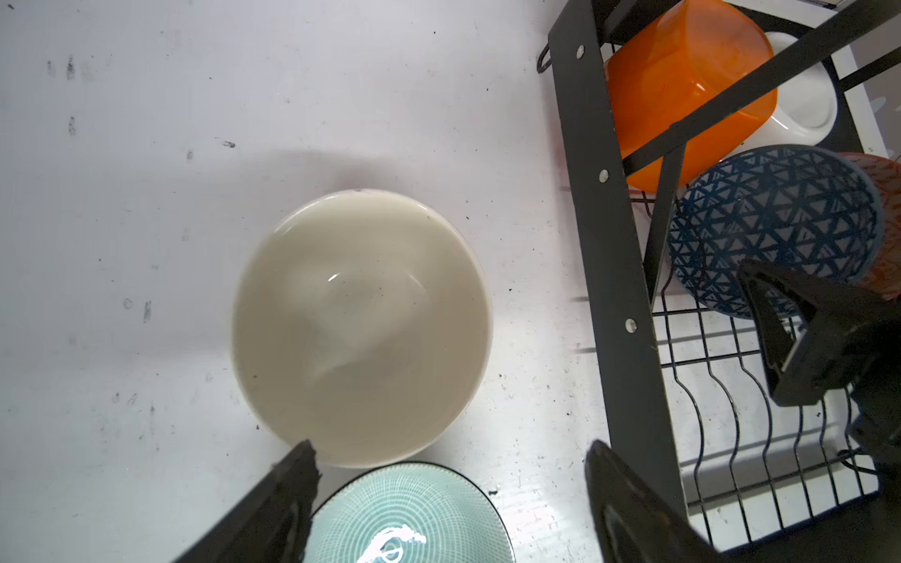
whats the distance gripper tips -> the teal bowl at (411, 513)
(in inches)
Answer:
5.1 inches
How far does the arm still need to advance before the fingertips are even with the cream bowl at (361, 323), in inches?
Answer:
4.1 inches
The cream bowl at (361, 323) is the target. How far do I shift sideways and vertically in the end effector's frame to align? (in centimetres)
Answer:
left 5.3 centimetres, down 2.8 centimetres
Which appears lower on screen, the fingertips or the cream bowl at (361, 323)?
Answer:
the fingertips
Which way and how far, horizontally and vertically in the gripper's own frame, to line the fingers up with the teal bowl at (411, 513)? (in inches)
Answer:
left 0.8 inches, down 4.6 inches
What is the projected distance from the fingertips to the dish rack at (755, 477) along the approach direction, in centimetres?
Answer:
9.9 centimetres
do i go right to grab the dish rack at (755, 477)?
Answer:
yes
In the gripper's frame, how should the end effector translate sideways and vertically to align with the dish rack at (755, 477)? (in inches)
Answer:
right 10.1 inches, down 6.7 inches
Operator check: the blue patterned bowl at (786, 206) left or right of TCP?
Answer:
right
